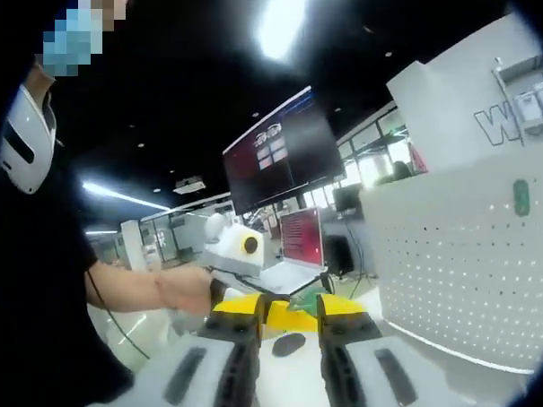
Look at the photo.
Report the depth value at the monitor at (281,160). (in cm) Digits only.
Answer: 71.3
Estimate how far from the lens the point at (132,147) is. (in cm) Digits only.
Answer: 241.4
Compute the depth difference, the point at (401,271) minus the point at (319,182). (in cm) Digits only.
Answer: -31.0
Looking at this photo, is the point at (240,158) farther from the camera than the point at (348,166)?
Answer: no
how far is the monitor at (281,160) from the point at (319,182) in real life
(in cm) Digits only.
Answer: 18.0
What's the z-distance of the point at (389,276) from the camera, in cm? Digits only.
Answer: 34.7
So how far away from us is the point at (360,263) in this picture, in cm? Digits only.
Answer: 238.2
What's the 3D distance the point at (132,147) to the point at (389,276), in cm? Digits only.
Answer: 348.1
